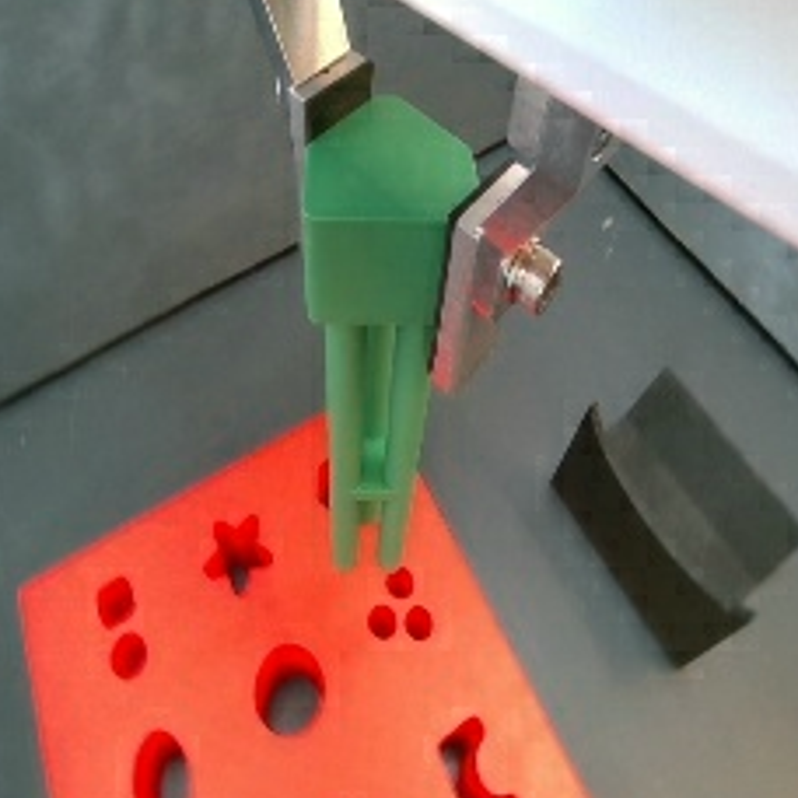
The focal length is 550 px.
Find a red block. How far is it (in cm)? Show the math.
Pixel: (176, 638)
Opposite edges: (26, 633), (498, 633)
Apparent size = 498 - 26 = 472 px
Real size: about 25.5 cm
Depth = focal length * real size / apparent size = 550 * 25.5 / 472 = 29.7 cm
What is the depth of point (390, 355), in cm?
19.6
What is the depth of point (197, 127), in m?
0.435
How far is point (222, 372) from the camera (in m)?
0.429
